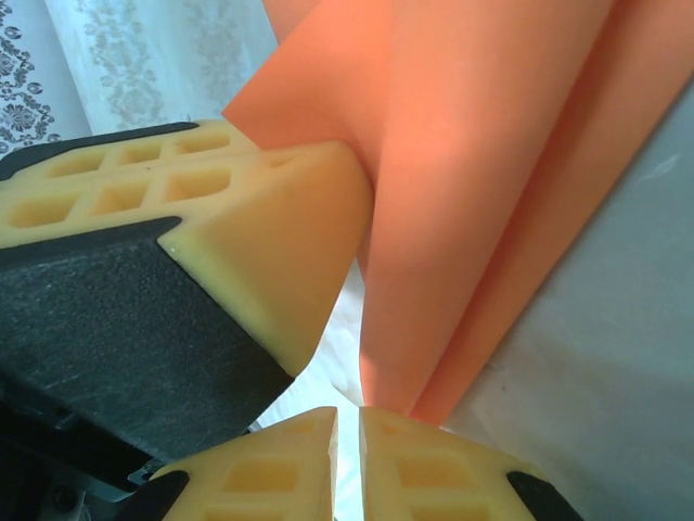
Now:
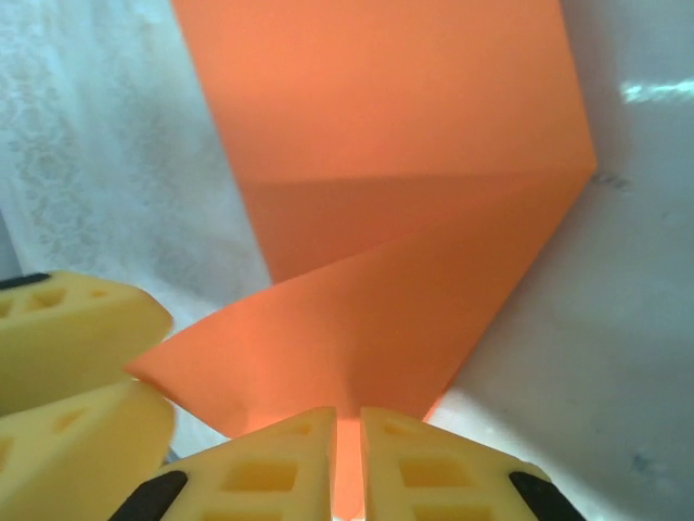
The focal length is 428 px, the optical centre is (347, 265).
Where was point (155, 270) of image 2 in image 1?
hidden
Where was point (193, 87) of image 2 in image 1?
out of view
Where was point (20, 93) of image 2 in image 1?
[101, 51]
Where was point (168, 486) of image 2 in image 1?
on the gripper
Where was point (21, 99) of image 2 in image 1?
[102, 57]
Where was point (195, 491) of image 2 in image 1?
on the gripper
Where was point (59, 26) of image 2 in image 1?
out of view
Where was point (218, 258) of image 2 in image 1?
hidden
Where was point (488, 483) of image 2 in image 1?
on the gripper
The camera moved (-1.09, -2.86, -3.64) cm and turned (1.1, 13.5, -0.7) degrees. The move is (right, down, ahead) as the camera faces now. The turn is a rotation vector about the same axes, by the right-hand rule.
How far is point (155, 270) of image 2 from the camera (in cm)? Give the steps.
Match in image 1: hidden, so can't triangulate
Depth ≈ 20.5 cm
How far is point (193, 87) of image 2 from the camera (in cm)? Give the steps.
Match in image 1: out of view, so can't triangulate
Depth ≈ 13.4 cm
